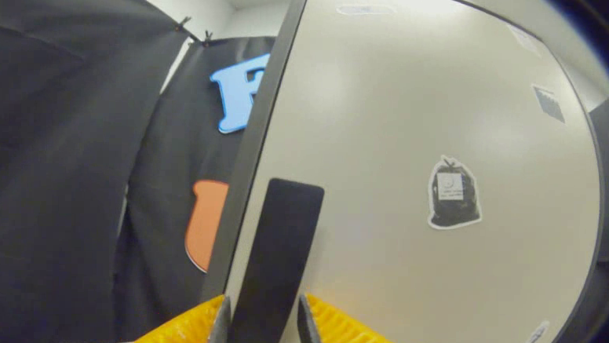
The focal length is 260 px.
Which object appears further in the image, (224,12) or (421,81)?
(224,12)

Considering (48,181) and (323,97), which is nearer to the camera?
(323,97)

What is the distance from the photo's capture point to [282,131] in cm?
17.2

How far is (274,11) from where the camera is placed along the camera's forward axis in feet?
3.155

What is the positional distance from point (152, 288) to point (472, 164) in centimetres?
84.7

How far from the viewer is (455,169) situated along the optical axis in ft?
0.488

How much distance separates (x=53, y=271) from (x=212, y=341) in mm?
784

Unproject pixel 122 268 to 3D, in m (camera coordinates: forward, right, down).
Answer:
(0.629, -0.612, 0.363)

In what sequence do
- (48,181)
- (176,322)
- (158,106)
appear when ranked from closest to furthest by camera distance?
(176,322), (48,181), (158,106)

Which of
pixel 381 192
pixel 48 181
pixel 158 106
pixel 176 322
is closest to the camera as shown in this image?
pixel 176 322

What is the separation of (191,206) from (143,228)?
0.201 metres

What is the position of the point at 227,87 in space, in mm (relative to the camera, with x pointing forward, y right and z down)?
(811, -254, -342)

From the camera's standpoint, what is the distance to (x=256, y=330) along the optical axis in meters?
0.118

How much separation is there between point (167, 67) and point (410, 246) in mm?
1027

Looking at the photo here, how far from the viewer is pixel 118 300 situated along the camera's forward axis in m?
0.583

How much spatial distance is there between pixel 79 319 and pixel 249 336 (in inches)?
32.84

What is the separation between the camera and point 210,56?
88.5 centimetres

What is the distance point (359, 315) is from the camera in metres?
0.130

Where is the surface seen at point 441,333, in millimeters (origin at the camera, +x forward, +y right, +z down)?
(116, 101, 116)

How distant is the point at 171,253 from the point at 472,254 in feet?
2.418

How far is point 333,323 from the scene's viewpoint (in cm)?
9.7

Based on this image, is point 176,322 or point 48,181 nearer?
point 176,322

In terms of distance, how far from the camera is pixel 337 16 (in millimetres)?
203
